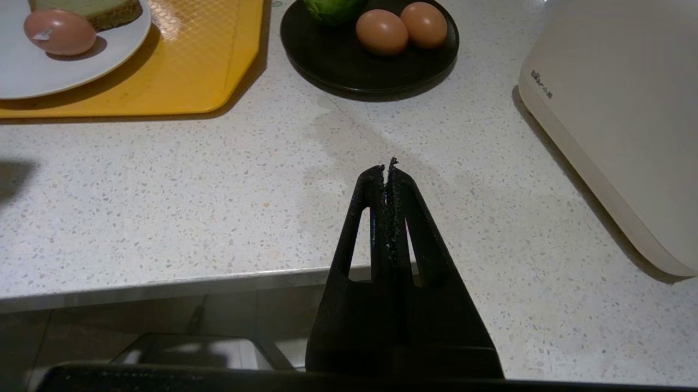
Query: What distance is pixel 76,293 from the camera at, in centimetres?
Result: 26.6 cm.
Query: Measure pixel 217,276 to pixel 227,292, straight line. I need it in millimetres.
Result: 20 mm.
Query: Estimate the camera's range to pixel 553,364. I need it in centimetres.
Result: 26.0 cm.
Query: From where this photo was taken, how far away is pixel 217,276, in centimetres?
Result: 27.5 cm.
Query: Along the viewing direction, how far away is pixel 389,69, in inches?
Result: 15.3 in.
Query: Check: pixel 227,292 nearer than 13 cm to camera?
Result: No.
